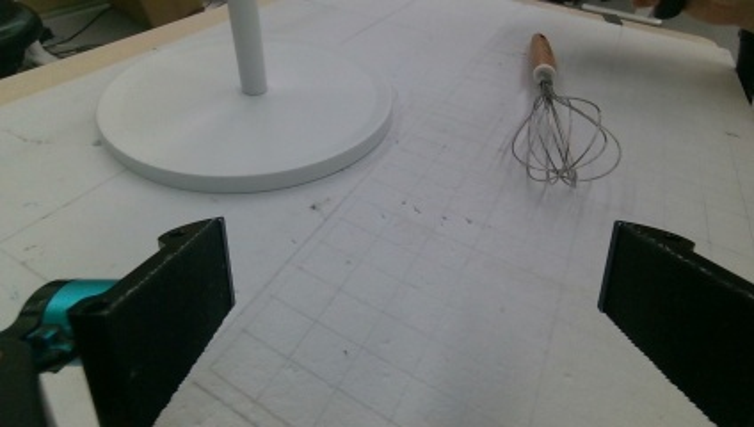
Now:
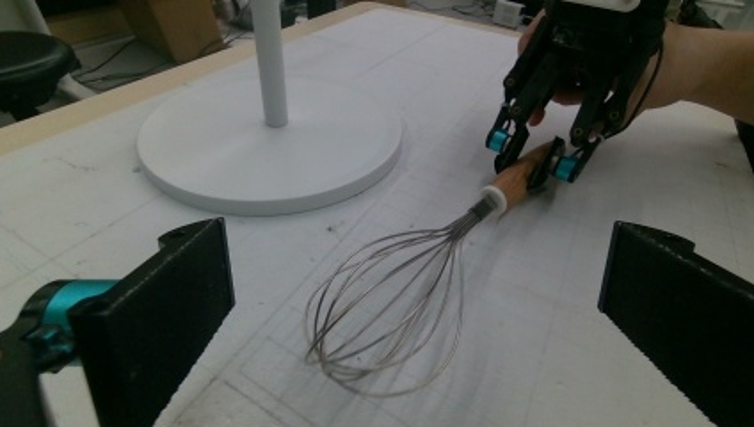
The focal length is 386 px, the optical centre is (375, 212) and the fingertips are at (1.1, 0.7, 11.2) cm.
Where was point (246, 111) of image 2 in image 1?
[219, 78]
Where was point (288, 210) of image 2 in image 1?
[267, 187]
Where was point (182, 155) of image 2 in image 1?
[148, 126]
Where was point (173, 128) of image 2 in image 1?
[138, 97]
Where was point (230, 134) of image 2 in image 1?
[202, 103]
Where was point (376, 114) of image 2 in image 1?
[363, 81]
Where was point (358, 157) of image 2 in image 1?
[344, 127]
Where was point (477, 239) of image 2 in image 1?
[475, 217]
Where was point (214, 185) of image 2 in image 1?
[184, 160]
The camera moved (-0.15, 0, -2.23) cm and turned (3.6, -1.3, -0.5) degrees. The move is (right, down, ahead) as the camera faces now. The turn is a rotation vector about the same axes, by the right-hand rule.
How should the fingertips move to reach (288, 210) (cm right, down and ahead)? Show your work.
In image 1: (267, 187)
Lens distortion: small, but there's too little parallax to triangulate reliably
Depth by eye ≈ 24.8 cm
Right of the camera = (x - centre x) · depth / focal length = (288 - 375) · 24.8 / 386 = -5.6 cm
Down from the camera = (y - centre y) · depth / focal length = (210 - 212) · 24.8 / 386 = -0.1 cm
Offset = (right, down, depth) - fingertips = (-5.6, -0.1, 24.8) - (1.1, 0.7, 11.2) = (-6.7, -0.8, 13.6) cm
Would the fingertips close on that exact spot? no
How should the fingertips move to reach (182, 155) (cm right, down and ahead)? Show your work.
In image 1: (148, 126)
Lens distortion: small
With the camera's turn undone = (148, 126) rotated by (-3.6, 1.3, 0.5) degrees = (163, 150)
Shift in x = 163 - 182 = -19 px
Pixels from centre = 163 - 375 = -212 px
Depth = (focal length · move right - pixels from centre · move ahead) / shift = (386 · (-0.15) - (-212) · (-2.23)) / (-19) = (-57.9 - 472.76) / (-19) = -530.66 / (-19) = 27.9 cm
Right of the camera = (x - centre x) · depth / focal length = (182 - 375) · 27.9 / 386 = -13.9 cm
Down from the camera = (y - centre y) · depth / focal length = (155 - 212) · 27.9 / 386 = -4.1 cm
Offset = (right, down, depth) - fingertips = (-13.9, -4.1, 27.9) - (1.1, 0.7, 11.2) = (-15.0, -4.8, 16.7) cm
Would the fingertips close on that exact spot? no
